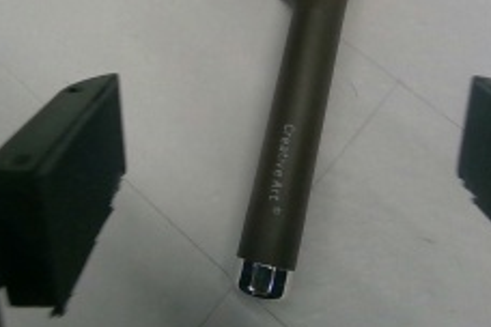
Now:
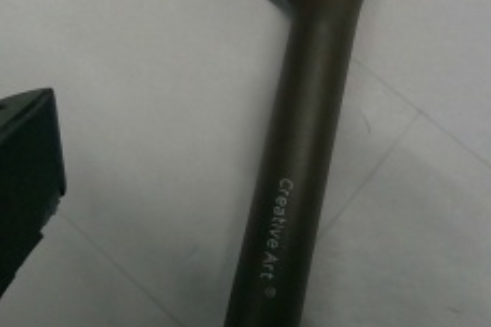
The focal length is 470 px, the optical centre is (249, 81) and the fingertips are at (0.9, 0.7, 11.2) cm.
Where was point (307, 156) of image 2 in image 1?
[305, 108]
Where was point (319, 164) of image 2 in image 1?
[316, 114]
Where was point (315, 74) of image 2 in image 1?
[311, 47]
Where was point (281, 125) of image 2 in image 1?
[284, 85]
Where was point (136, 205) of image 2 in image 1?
[170, 158]
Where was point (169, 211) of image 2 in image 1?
[195, 162]
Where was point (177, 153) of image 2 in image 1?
[203, 116]
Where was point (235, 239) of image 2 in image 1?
[248, 181]
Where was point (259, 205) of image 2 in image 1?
[268, 145]
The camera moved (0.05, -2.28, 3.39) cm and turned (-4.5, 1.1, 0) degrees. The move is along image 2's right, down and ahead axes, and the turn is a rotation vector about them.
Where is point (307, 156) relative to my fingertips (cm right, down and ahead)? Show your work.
In image 1: (305, 108)
Lens distortion: small
Without the rotation = (305, 108) rotated by (4.5, -1.1, 0) degrees = (296, 71)
Shift in y = 71 - 156 = -85 px
Pixels from centre = 71 - 81 = -10 px
Depth = (focal length × move down - pixels from centre × move ahead) / shift = (470 × (-2.28) - (-10) × 3.39) / (-85) = (-1071.6 - (-33.9)) / (-85) = -1037.7 / (-85) = 12.2 cm
Right of the camera = (x - centre x) × depth / focal length = (307 - 249) × 12.2 / 470 = 1.5 cm
Down from the camera = (y - centre y) × depth / focal length = (156 - 81) × 12.2 / 470 = 1.9 cm
From the fingertips = (right, down, depth) - fingertips = (1.5, 1.9, 12.2) - (0.9, 0.7, 11.2) = (0.6, 1.2, 1.0) cm
Between the fingers? maybe
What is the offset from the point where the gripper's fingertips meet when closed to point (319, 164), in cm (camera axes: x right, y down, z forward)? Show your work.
In image 1: (316, 114)
Lens distortion: small
Without the rotation = (316, 114) rotated by (4.5, -1.1, 0) degrees = (307, 77)
Shift in y = 77 - 164 = -87 px
Pixels from centre = 77 - 81 = -4 px
Depth = (focal length × move down - pixels from centre × move ahead) / shift = (470 × (-2.28) - (-4) × 3.39) / (-87) = (-1071.6 - (-13.56)) / (-87) = -1058.04 / (-87) = 12.2 cm
Right of the camera = (x - centre x) × depth / focal length = (319 - 249) × 12.2 / 470 = 1.8 cm
Down from the camera = (y - centre y) × depth / focal length = (164 - 81) × 12.2 / 470 = 2.2 cm
From the fingertips = (right, down, depth) - fingertips = (1.8, 2.2, 12.2) - (0.9, 0.7, 11.2) = (0.9, 1.5, 1.0) cm
Between the fingers? maybe
